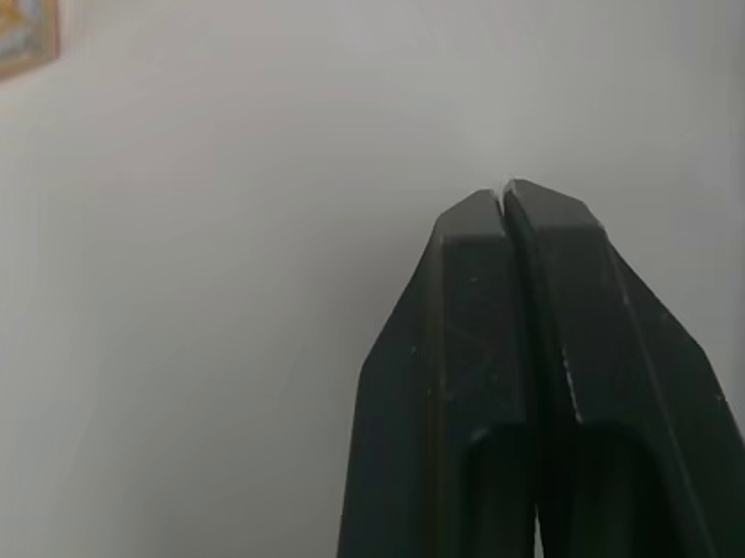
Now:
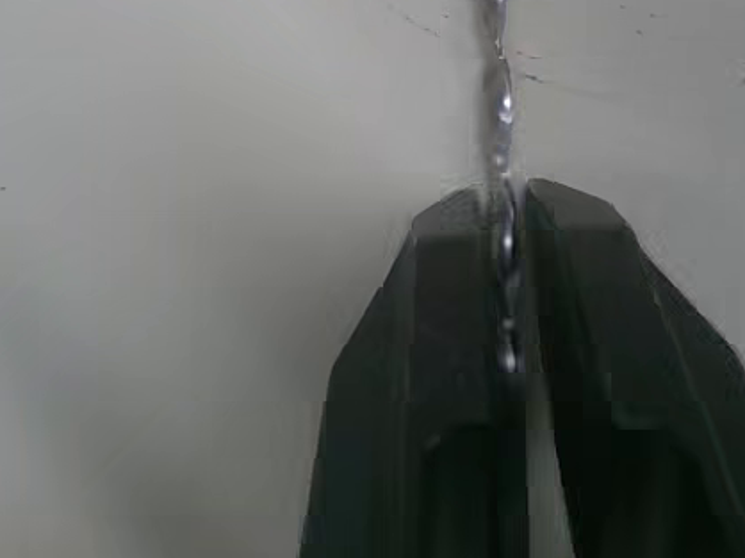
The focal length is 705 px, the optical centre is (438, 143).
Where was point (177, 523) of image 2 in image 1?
out of view
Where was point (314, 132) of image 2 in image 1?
out of view
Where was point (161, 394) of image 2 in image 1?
out of view
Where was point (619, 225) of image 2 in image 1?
on the gripper
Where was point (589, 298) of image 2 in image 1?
on the gripper
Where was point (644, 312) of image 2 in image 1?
on the gripper
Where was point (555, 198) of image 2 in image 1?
on the gripper
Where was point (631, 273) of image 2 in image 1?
on the gripper
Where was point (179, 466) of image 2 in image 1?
out of view
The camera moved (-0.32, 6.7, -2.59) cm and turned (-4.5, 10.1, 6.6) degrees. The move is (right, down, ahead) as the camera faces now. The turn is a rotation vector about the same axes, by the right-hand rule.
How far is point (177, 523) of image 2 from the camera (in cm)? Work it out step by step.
Match in image 1: out of view, so can't triangulate
Estimated depth ≈ 8.8 cm
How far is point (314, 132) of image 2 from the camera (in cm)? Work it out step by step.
Match in image 1: out of view, so can't triangulate
Estimated depth ≈ 11.0 cm
